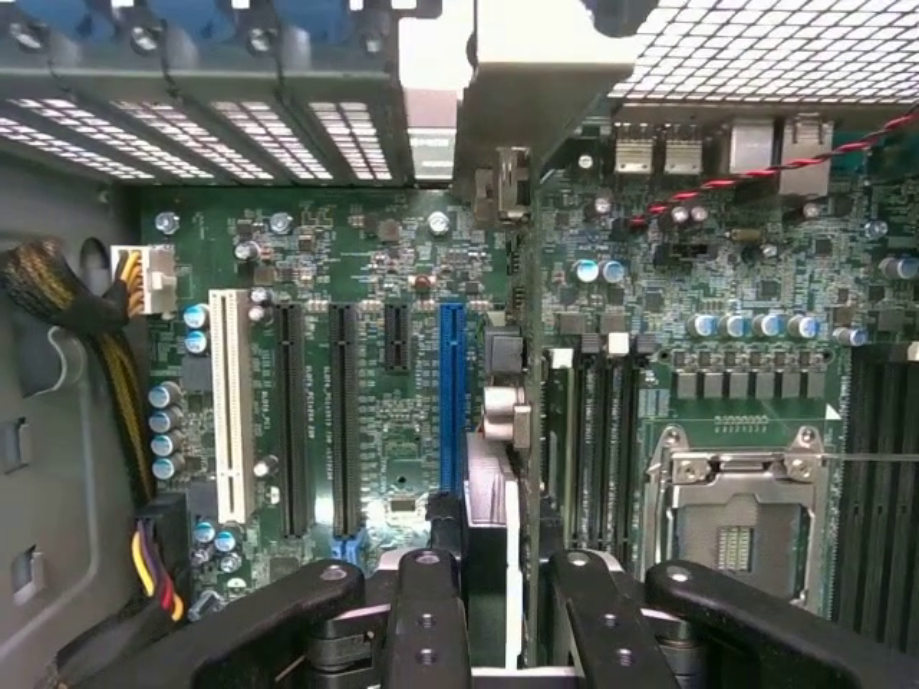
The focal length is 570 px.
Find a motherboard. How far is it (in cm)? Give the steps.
Pixel: (323, 362)
Opposite edges: (151, 389), (851, 384)
Apparent size = sqrt((851 - 151)^2 + (389 - 384)^2) = 700 px
True size: about 27.1 cm
Depth = focal length * true size / apparent size = 570 * 27.1 / 700 = 22.1 cm
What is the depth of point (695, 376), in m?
0.214
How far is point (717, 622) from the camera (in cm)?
9.2
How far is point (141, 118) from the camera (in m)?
0.127
